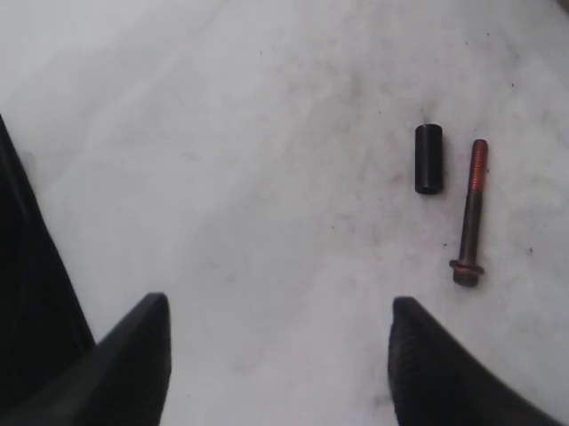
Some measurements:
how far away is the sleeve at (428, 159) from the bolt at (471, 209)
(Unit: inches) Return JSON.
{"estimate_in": 1.4}

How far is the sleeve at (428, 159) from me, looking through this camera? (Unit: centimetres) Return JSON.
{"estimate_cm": 25.5}

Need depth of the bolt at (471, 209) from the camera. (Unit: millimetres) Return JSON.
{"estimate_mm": 248}

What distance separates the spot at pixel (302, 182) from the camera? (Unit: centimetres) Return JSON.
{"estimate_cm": 28.7}

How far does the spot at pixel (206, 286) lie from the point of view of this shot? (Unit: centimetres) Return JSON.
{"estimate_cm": 30.7}

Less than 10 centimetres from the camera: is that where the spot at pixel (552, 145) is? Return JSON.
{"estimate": false}

